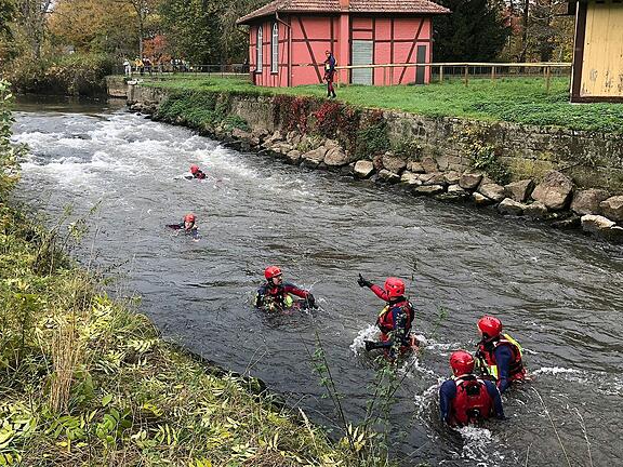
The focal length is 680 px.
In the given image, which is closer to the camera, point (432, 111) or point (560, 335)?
point (560, 335)

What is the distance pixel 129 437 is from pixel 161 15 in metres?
45.3

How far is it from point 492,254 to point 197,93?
21.5 meters

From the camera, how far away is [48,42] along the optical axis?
52.0 m

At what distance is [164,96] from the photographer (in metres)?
33.7

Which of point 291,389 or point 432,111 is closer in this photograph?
point 291,389

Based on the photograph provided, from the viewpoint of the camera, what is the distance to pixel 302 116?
2301 centimetres

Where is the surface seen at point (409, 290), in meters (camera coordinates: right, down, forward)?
(1.46, 0.85, 10.31)

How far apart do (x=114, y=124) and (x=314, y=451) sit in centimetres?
2652

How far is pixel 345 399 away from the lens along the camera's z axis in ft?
23.6

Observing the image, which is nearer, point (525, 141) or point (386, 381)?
point (386, 381)

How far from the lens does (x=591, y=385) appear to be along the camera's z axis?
7609 millimetres

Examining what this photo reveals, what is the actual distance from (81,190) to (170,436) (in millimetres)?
13546

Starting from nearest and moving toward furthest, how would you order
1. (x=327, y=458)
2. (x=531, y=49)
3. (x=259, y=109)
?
(x=327, y=458), (x=259, y=109), (x=531, y=49)

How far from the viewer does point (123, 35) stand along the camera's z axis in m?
50.0

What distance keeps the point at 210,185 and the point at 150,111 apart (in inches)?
721

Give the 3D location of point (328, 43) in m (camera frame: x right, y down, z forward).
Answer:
(0.69, -7.88, 28.50)

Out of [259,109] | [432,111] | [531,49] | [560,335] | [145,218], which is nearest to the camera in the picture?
[560,335]

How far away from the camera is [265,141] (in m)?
23.9

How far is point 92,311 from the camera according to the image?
20.5 feet

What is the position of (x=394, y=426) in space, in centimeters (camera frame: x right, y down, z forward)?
(79, 185, 662)

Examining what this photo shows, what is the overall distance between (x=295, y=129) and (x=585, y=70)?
379 inches

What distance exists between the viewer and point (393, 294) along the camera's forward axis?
26.9 ft
